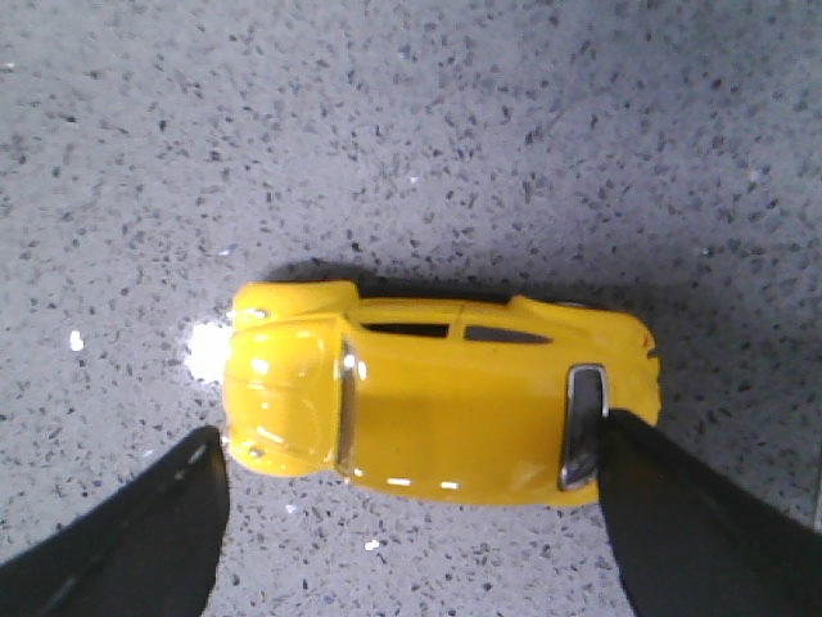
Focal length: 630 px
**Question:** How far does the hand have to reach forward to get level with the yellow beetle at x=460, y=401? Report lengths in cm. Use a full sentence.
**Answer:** Counting only the direction the gripper points, the yellow beetle at x=460, y=401 is ahead of the jaw tips by 1.4cm.

